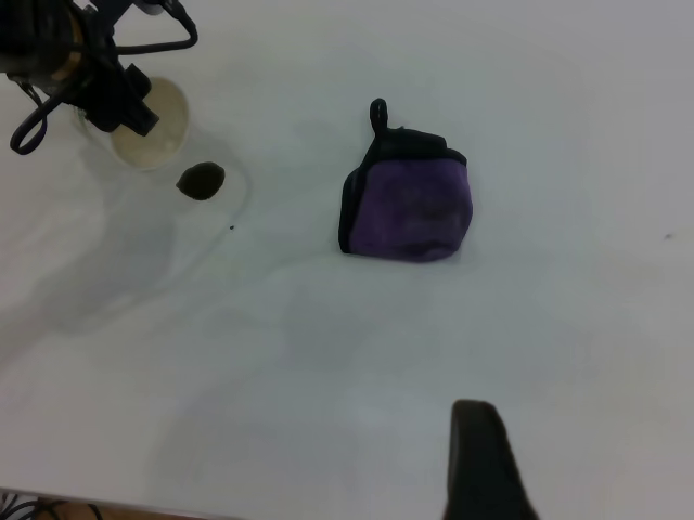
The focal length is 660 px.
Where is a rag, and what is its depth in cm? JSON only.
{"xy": [412, 207], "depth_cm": 56.0}
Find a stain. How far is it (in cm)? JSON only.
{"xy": [203, 180], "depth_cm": 61.9}
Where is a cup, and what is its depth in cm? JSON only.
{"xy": [167, 137], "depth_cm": 61.3}
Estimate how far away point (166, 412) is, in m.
0.506
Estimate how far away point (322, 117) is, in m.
0.646
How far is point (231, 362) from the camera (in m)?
0.522
